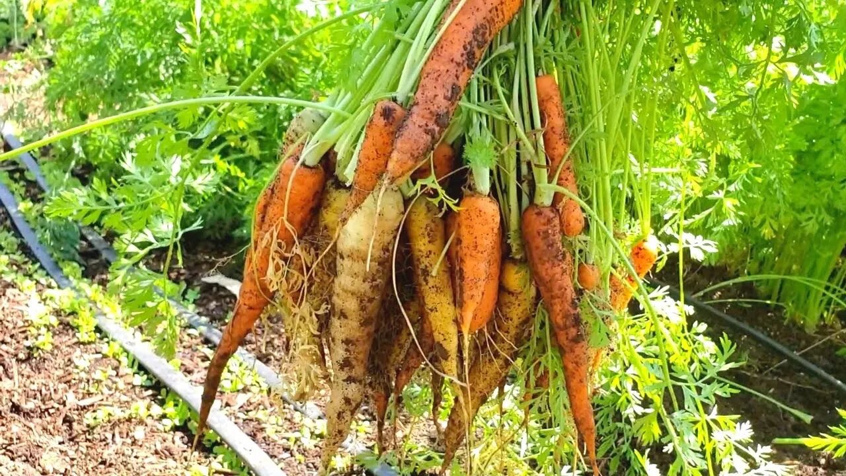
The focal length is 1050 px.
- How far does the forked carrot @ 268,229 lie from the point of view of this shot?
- About 63.3 cm
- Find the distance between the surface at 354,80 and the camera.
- About 56.2 cm
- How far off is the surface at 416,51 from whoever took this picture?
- About 55.8 cm
